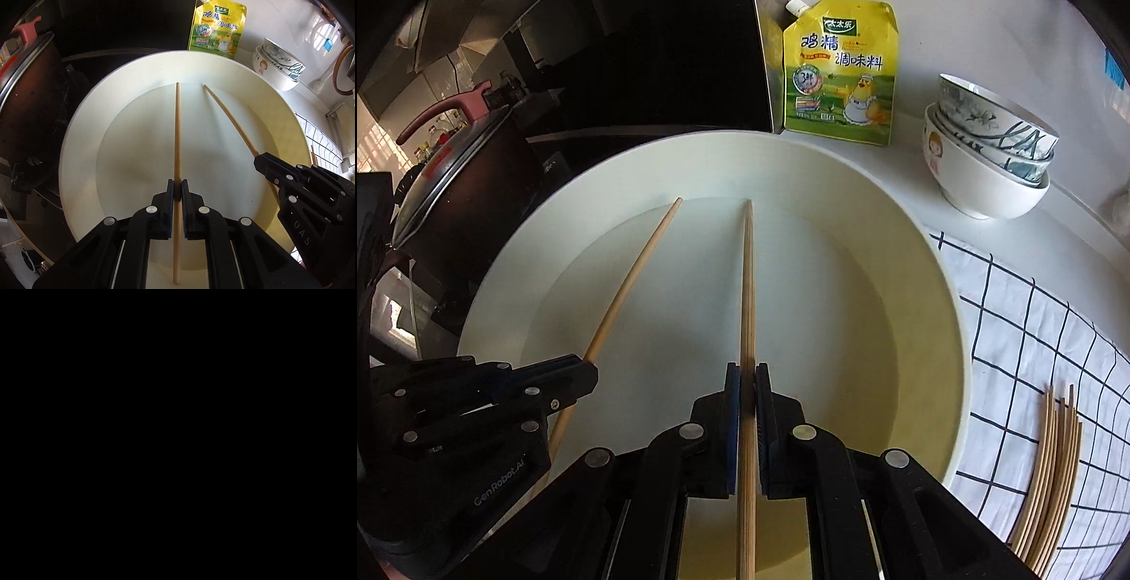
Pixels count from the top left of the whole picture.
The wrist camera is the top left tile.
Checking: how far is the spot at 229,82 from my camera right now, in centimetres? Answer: 18.6 cm
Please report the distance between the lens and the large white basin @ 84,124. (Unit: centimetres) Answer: 11.6 cm
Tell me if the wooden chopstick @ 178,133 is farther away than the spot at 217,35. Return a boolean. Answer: false
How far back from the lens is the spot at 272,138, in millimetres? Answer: 184 mm
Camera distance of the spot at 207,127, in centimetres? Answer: 17.5 cm
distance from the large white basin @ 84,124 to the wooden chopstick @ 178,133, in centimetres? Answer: 10.4 cm
